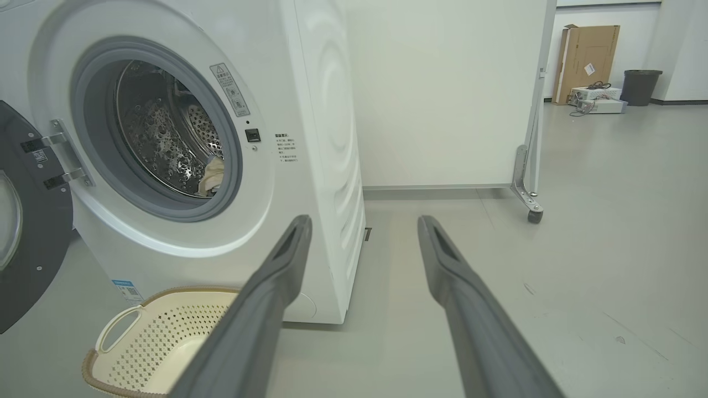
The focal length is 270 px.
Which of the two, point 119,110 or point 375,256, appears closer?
point 119,110

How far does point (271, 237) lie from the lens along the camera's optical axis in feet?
1.700

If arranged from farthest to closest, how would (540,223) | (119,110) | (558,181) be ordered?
(558,181), (540,223), (119,110)

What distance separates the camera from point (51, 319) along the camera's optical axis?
0.799 metres

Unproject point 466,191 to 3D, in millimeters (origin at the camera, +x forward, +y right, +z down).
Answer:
(1254, 538, -140)

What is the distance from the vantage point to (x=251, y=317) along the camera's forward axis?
0.223 feet

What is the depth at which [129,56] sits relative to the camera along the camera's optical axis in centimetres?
40.9

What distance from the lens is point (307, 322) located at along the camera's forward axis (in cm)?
68.5

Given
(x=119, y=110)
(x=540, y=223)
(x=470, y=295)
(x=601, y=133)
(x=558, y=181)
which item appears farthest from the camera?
(x=601, y=133)

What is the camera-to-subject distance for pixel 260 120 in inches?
16.70

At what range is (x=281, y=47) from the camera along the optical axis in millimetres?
364

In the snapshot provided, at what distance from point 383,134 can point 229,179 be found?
2.331 feet

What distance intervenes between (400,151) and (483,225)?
1.376 feet

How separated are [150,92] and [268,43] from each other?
14.62 inches

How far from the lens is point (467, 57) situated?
877mm

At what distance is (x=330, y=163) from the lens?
54.3 centimetres

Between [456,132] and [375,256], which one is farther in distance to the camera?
[456,132]

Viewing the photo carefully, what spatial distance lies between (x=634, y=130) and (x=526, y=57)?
1708 mm

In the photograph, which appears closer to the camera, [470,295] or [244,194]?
[470,295]

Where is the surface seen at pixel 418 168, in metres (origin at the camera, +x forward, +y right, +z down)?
(1.097, 0.273, -0.217)

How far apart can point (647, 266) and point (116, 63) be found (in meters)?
1.276

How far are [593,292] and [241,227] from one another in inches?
32.90

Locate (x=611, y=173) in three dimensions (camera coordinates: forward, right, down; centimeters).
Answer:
(120.1, 121.3, -22.5)
